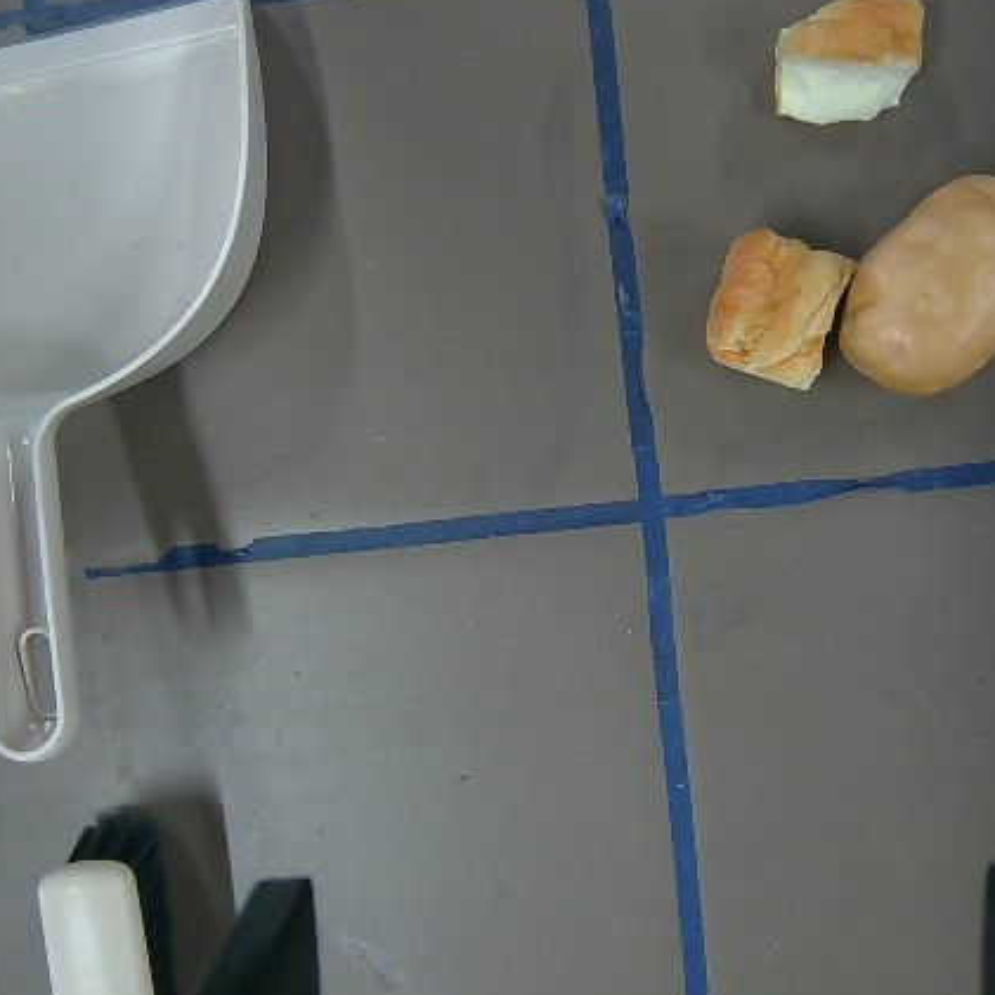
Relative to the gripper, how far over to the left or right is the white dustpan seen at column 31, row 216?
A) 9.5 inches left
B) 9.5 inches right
A) 9.5 inches left
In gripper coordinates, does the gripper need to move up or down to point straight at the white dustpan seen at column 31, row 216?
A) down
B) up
B) up
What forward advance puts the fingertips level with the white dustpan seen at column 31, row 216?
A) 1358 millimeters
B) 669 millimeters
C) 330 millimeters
C) 330 millimeters
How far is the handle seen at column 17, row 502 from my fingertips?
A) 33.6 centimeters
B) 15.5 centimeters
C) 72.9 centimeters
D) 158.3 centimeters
A) 33.6 centimeters
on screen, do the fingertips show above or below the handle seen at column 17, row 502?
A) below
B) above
A) below
